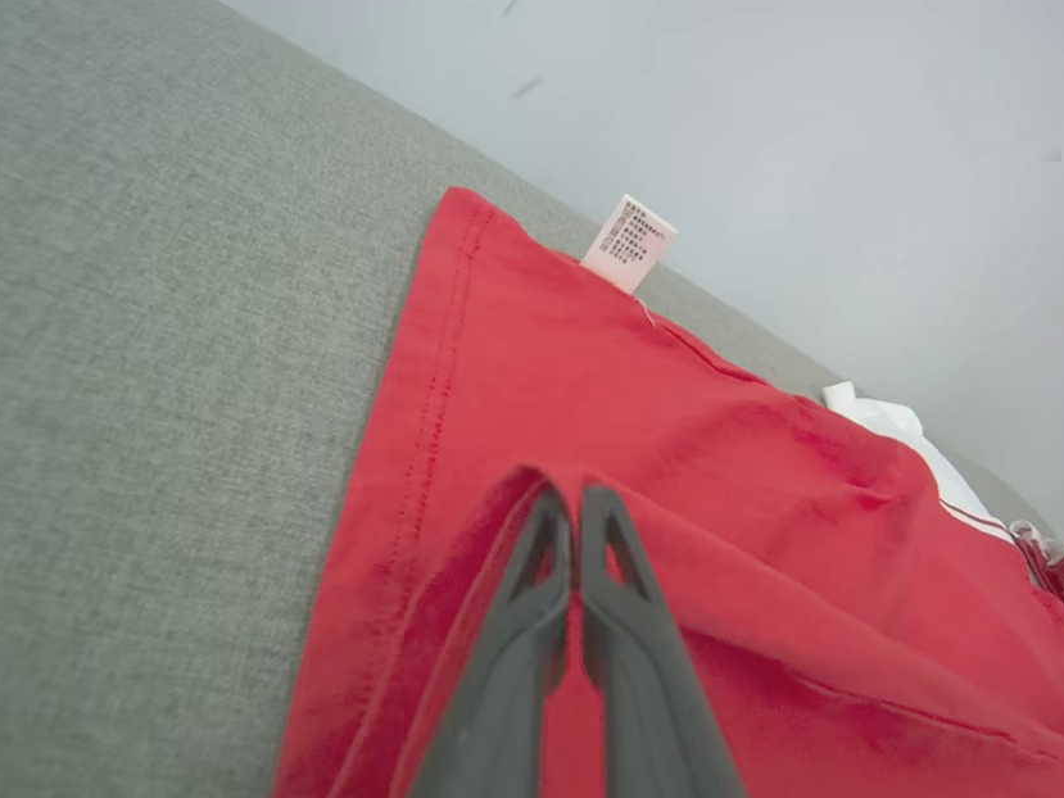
Moving the red cloth at <1005, 790> the greatest distance sideways to touch a side border, which border, right or left, would it touch? left
Would a gripper nudging the red cloth at <1005, 790> straight to the image's vertical midline push it right or left? left
